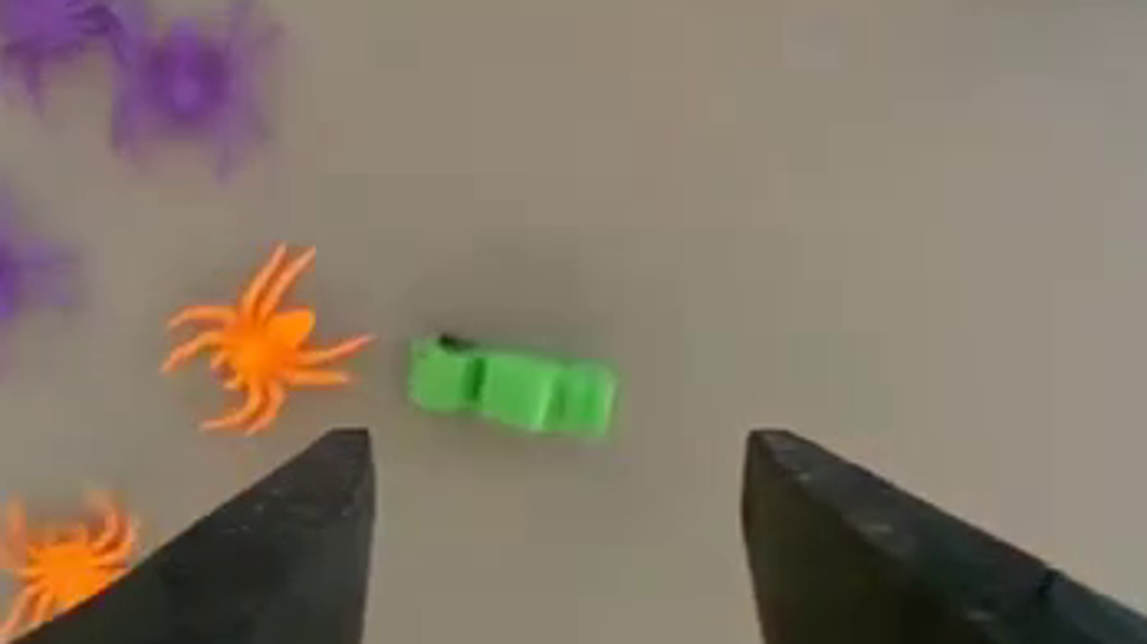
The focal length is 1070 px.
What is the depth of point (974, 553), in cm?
7.6
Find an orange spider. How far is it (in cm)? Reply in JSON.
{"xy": [257, 340], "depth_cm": 17.6}
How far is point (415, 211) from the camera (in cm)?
17.9
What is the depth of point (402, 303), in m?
0.18
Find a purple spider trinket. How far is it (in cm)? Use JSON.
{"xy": [192, 64], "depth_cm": 17.2}
